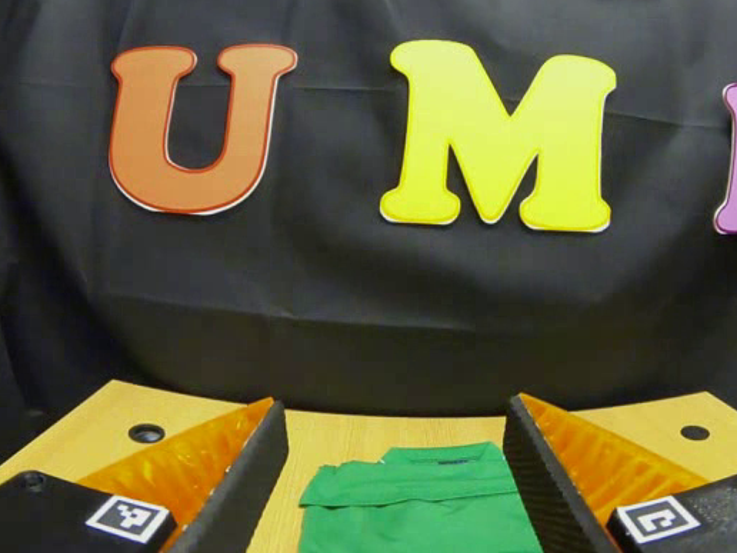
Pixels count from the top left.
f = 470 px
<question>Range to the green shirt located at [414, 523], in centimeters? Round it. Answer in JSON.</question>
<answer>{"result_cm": 42}</answer>
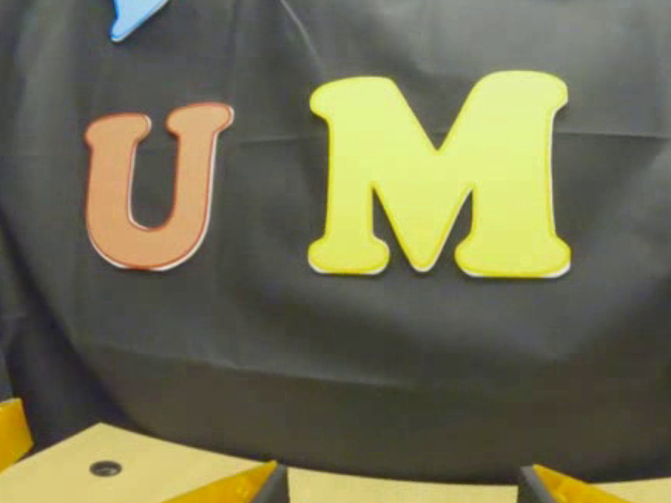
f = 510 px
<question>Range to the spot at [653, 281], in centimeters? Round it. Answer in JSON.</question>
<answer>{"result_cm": 55}</answer>
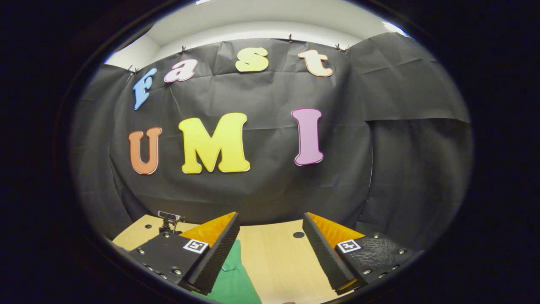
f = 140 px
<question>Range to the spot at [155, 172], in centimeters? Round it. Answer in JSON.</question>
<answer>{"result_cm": 55}</answer>
